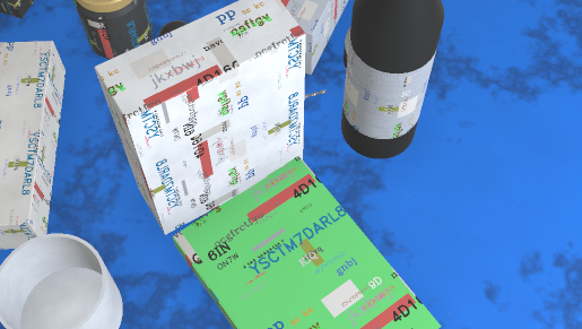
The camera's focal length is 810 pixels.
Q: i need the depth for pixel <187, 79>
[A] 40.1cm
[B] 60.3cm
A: [B]
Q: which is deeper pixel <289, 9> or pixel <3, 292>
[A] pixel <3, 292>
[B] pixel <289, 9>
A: [B]
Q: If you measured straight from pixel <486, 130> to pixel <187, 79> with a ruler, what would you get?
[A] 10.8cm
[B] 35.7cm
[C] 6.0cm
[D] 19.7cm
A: [B]
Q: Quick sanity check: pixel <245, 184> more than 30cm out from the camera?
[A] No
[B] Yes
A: [B]
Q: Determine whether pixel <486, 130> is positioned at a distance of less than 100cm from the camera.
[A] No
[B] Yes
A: [B]
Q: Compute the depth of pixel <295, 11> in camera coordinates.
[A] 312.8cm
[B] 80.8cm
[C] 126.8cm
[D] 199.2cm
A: [B]
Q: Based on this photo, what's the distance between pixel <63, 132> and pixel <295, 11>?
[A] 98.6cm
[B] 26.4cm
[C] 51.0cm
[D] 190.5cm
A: [B]
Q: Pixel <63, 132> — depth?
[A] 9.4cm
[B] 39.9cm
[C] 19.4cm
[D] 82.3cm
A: [D]
